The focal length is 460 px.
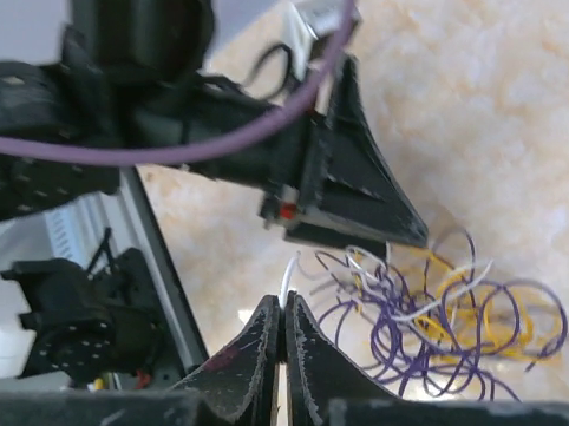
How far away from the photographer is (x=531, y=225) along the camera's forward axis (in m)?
0.34

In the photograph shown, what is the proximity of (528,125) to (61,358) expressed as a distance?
1.319 feet

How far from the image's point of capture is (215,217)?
0.47 metres

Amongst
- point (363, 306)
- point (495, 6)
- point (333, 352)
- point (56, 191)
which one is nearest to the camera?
point (333, 352)

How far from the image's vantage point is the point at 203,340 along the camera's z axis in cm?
43.7

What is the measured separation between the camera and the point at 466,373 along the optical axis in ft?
1.07

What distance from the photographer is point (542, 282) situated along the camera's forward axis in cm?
32.5

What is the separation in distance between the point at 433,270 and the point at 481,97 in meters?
0.15

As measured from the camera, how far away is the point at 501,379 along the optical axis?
31.7cm

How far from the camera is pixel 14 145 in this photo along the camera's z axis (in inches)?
7.94

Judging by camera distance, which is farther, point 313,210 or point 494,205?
point 494,205

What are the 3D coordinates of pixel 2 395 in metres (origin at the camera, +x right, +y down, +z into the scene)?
(-0.021, 0.014, 0.034)

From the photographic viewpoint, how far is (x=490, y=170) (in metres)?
0.37

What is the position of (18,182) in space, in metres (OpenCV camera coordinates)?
(-0.129, -0.015, 0.228)

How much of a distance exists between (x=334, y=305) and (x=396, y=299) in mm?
53

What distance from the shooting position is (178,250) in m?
0.48

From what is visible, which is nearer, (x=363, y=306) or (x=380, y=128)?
(x=363, y=306)

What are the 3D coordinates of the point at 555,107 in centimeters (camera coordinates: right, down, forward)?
(21.2, -8.2, 35.9)

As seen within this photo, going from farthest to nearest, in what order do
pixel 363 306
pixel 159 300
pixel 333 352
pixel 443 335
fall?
pixel 159 300, pixel 363 306, pixel 443 335, pixel 333 352

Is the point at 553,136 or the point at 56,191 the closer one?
the point at 56,191

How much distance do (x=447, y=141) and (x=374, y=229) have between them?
16.6 centimetres

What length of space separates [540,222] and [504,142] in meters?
0.07

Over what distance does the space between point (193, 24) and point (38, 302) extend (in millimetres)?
236
